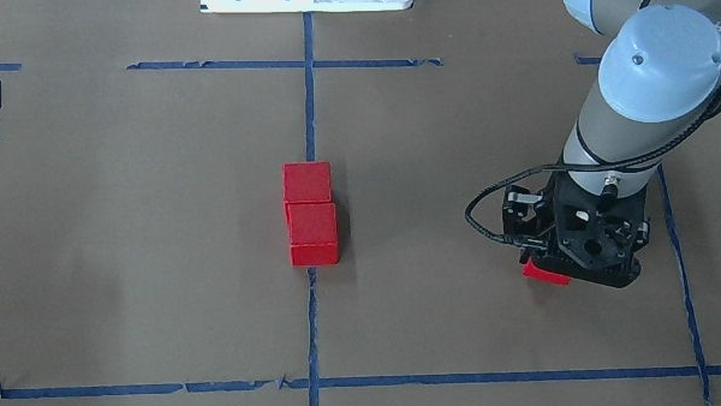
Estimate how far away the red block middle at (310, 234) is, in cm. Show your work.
Edges: (310, 203), (310, 266)
True size ≈ 6.5 cm
Size in the image = 266 - 203 = 63 px
Focal length ≈ 830 px
Distance from the camera = focal length × true size / size in the image = 830 × 6.5 / 63 = 85.6 cm
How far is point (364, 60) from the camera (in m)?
1.01
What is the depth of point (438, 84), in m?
1.00
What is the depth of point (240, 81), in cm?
98.1
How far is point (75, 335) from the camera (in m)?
0.85
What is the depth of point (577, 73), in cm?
101.3
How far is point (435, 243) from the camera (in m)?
0.90
